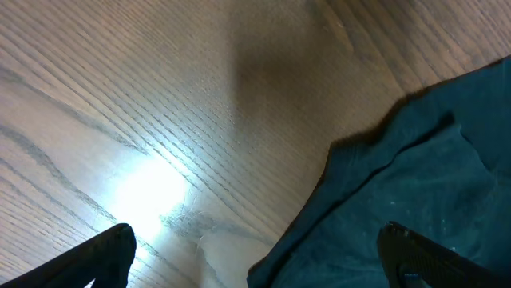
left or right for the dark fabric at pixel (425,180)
right
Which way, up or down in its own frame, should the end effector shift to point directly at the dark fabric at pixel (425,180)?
down
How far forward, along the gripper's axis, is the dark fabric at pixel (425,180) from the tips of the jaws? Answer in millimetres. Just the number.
142
